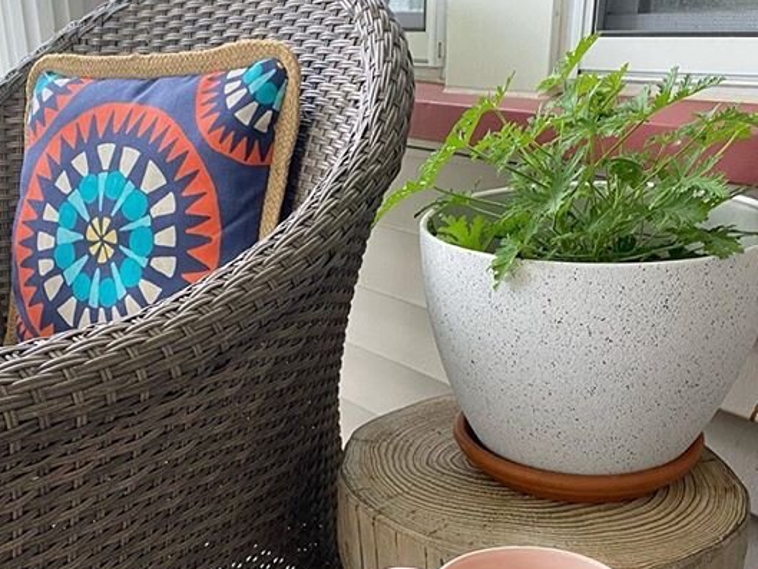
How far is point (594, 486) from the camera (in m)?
0.852
